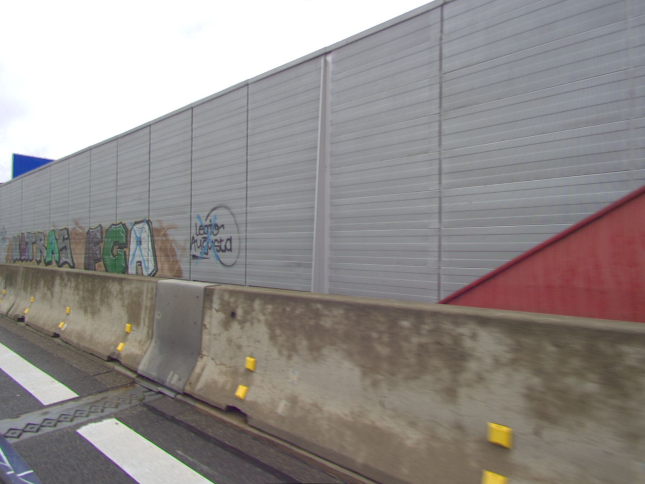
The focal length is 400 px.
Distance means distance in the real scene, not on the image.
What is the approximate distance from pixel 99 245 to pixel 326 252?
9068mm

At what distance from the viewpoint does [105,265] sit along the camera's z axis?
39.6ft

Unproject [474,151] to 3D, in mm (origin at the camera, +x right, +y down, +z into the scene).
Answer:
(1890, -1095, 5079)

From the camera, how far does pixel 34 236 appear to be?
16.8 m

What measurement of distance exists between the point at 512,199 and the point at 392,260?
177 cm

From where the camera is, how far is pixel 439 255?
17.5ft

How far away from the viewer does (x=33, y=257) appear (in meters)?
16.7

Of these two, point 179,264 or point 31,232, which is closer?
point 179,264

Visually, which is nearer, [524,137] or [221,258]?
[524,137]

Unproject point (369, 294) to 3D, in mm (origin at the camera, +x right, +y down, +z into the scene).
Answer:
(696, 753, 6008)

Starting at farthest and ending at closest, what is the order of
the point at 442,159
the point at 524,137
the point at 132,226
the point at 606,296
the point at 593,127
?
the point at 132,226 > the point at 442,159 > the point at 524,137 > the point at 593,127 > the point at 606,296

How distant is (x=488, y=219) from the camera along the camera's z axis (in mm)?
4929

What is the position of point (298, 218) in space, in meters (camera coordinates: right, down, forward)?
(-0.41, -0.41, 6.97)

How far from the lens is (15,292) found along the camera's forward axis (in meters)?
7.96

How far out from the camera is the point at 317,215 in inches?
256

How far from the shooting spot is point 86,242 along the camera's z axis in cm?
1306

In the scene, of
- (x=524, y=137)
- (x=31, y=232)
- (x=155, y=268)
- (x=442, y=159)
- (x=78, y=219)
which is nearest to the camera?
(x=524, y=137)

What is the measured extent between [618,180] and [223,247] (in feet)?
21.4

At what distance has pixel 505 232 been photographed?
15.8 ft

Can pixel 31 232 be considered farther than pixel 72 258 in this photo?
Yes

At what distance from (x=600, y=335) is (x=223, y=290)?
24.1 feet

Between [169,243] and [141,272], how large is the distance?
1.57 m

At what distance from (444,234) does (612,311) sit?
8.89 ft
